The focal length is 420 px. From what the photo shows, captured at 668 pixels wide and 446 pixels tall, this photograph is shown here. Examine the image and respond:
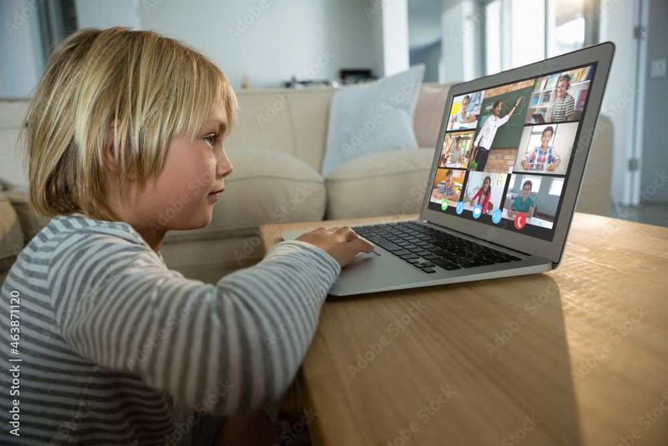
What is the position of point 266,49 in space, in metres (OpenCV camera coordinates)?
(-0.95, -2.42, 5.89)

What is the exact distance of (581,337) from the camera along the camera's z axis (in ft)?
1.11

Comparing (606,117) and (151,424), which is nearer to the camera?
(151,424)

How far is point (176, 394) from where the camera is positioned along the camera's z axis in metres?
0.30

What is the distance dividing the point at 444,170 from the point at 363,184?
0.63 meters

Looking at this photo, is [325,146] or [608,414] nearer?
[608,414]

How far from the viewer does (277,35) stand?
5.91 meters

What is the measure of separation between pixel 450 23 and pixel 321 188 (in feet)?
16.9

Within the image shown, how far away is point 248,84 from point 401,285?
580 cm

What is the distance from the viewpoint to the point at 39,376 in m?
0.42

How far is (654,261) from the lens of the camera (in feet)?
1.78

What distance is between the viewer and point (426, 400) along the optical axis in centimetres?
26

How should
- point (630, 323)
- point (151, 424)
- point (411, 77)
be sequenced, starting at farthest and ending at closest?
point (411, 77)
point (151, 424)
point (630, 323)

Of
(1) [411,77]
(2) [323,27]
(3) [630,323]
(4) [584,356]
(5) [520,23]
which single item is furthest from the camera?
(2) [323,27]

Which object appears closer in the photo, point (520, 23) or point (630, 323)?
point (630, 323)

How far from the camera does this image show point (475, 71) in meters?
5.48

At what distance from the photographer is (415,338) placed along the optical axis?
35 cm

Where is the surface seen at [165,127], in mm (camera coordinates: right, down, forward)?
(-203, -115, 506)

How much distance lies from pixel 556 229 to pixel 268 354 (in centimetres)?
40

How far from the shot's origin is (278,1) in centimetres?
588

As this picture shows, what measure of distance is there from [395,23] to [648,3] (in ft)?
9.21

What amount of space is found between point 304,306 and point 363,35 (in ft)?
21.2

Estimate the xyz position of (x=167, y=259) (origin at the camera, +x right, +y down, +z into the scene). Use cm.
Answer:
(-56, 12, 141)
